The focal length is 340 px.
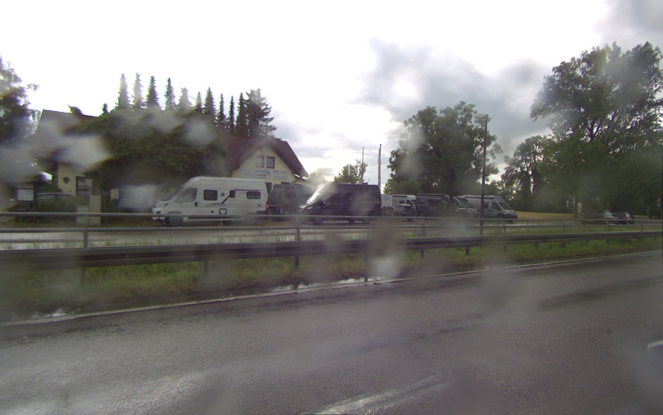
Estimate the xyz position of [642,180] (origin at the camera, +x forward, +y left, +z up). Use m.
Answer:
(53.93, -48.92, 4.58)

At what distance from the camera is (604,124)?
159 ft

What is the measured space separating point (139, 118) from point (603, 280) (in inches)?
864

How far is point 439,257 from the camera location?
32.3 ft

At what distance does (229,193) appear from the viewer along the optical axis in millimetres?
19230

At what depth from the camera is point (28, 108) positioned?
4372 cm

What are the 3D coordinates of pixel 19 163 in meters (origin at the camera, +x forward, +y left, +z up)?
(47.05, 43.59, 6.15)

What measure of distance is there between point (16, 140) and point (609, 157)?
81199mm

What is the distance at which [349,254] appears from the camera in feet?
32.0

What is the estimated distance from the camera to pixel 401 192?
44273 millimetres

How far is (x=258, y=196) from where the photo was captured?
19.6m

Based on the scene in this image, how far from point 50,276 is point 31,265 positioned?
1118 millimetres

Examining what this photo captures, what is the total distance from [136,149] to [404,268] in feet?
54.7

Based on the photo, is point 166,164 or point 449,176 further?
point 449,176

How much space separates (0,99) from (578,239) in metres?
58.1

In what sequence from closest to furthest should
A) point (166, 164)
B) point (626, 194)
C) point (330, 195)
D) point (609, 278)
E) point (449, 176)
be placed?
point (609, 278) → point (166, 164) → point (330, 195) → point (449, 176) → point (626, 194)

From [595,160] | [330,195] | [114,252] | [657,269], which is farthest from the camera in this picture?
[595,160]

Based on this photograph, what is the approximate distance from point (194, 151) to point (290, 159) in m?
14.6

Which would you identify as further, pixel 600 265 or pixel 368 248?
pixel 600 265

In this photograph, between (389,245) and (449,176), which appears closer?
(389,245)

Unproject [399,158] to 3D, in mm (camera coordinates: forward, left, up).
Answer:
(28519, -5468, 4111)

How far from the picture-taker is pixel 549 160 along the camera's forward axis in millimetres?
47409

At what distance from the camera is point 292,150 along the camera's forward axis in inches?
1506
